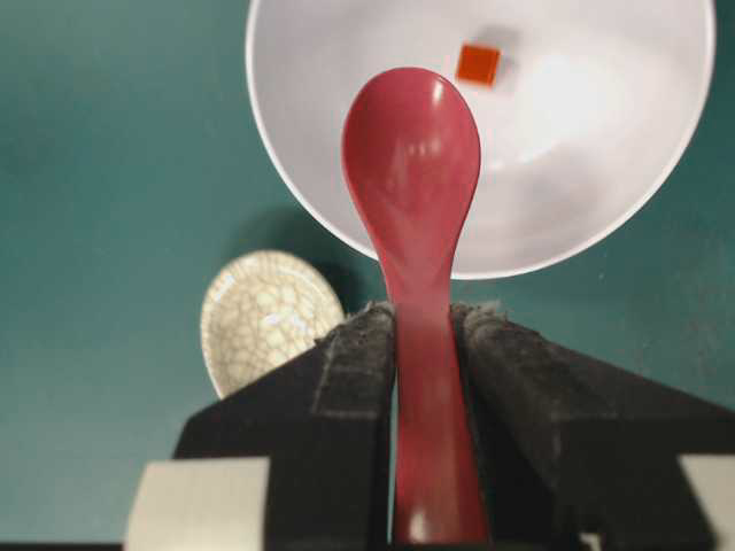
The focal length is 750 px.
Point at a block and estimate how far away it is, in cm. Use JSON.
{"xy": [479, 63], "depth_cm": 29.2}
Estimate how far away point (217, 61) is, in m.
0.330
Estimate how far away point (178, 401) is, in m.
0.350
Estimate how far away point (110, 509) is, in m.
0.363
